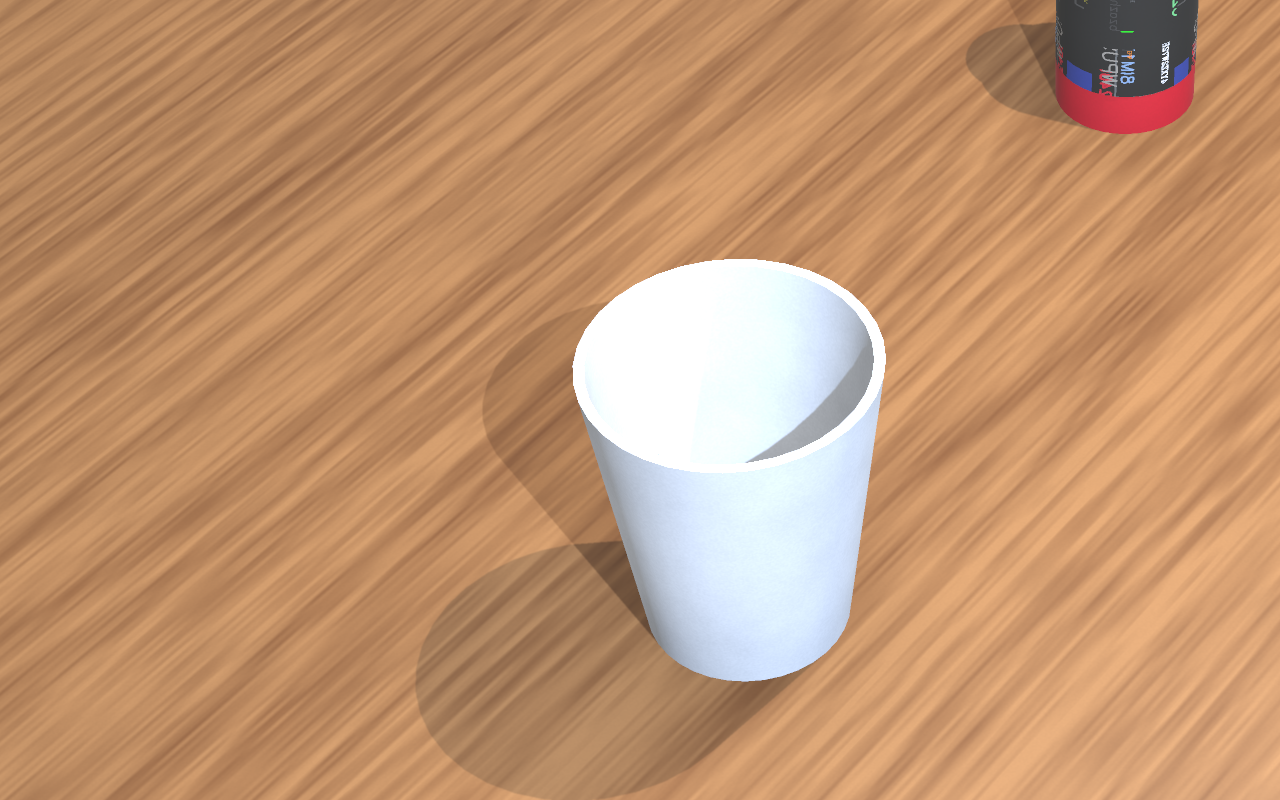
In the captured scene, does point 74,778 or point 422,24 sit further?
point 422,24

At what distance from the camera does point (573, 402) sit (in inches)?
37.56

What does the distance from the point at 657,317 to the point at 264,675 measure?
149 mm

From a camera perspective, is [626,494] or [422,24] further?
[422,24]

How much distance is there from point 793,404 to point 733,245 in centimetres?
13.6

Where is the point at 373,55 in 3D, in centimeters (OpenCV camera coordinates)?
(-9.0, -11.7, 108.6)

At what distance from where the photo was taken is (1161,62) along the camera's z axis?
1.006m

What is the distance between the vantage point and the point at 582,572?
35.56 inches

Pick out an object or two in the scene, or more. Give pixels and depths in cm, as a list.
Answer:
- cup (736, 397): 87.8 cm

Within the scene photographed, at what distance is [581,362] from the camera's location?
83.1 centimetres

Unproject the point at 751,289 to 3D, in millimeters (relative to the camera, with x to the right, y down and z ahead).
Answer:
(30, -30, 857)

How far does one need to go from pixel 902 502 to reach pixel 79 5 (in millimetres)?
380

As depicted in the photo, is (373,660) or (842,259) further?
(842,259)

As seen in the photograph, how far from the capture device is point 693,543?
0.823m

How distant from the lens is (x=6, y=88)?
108.9cm

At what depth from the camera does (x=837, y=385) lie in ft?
2.813

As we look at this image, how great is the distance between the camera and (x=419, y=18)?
1.099 meters

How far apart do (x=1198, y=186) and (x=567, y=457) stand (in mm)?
223
